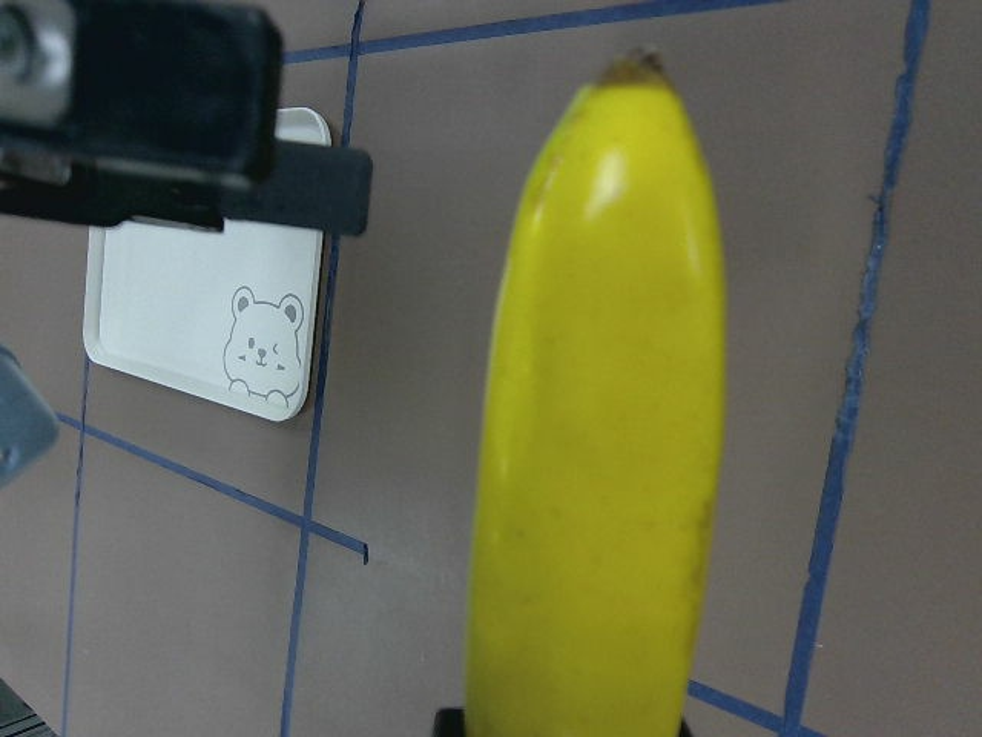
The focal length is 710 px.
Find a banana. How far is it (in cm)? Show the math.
Position in the image: (602, 446)
Opposite edges: (486, 387), (723, 408)
Size in pixels = sqrt((723 - 486)**2 + (408 - 387)**2) = 238 px
True size ~ 3.6 cm
Distance from the camera = focal length * true size / size in pixels = 710 * 3.6 / 238 = 10.7 cm
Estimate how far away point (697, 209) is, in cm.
10.4
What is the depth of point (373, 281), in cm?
56.4
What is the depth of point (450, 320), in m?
0.520
